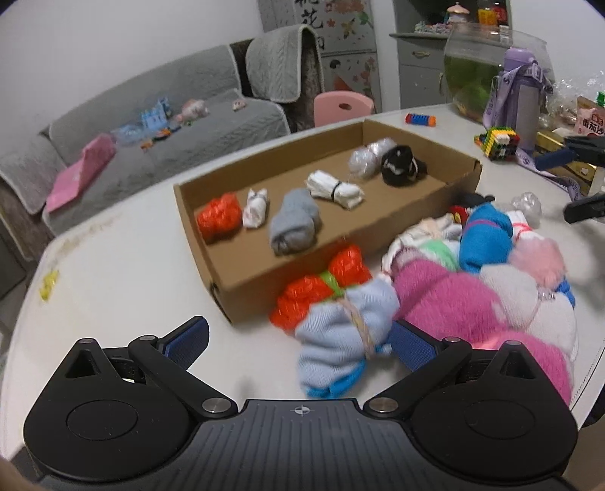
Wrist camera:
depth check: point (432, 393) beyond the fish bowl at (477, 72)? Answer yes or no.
no
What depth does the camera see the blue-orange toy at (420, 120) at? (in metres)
around 0.515 metres
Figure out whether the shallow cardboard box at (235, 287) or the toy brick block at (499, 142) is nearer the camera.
the shallow cardboard box
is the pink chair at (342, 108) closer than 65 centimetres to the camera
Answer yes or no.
no
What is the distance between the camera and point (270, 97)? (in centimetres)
around 111.8 centimetres
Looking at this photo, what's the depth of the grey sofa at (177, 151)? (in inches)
around 38.7 inches
